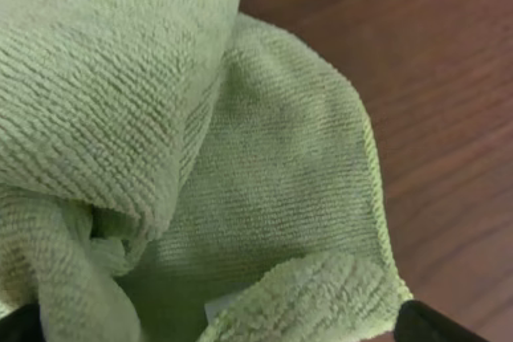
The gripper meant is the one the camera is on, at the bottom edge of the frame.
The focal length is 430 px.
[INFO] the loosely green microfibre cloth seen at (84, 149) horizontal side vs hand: Left.
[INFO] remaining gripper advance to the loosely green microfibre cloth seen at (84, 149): 1.6 centimeters.
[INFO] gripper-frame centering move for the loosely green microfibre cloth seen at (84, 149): 2.8 centimeters left, 3.8 centimeters up.
